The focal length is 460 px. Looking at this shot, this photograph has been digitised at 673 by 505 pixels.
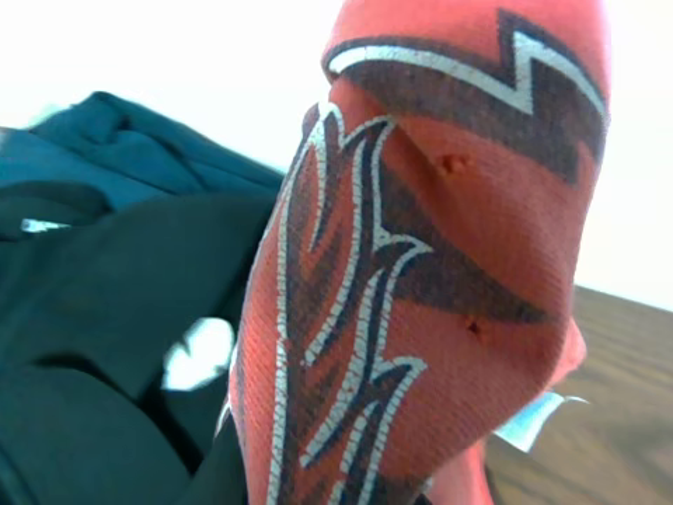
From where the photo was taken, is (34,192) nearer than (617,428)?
Yes

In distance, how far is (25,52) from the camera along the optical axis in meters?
0.305

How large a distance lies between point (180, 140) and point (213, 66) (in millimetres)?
49

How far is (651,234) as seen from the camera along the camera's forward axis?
27.8cm

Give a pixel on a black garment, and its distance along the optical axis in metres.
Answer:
(31, 324), 0.165 metres

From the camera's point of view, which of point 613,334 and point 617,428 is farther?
point 613,334

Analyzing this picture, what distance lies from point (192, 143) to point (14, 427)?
0.169 m

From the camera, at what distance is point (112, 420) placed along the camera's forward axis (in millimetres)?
155

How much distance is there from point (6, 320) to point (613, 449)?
33.7 cm

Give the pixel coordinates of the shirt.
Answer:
(410, 281)

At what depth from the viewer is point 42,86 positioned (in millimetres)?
329

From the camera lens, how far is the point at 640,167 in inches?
9.51

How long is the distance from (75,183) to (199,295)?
0.100 meters

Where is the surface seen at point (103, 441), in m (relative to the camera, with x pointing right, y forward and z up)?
(-0.082, 0.153, -0.066)

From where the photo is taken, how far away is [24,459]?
0.153 meters

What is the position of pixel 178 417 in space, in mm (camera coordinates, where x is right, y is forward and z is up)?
(-58, 162, -60)

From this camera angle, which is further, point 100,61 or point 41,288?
point 100,61

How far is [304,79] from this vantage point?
0.830 ft

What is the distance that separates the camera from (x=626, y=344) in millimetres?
328
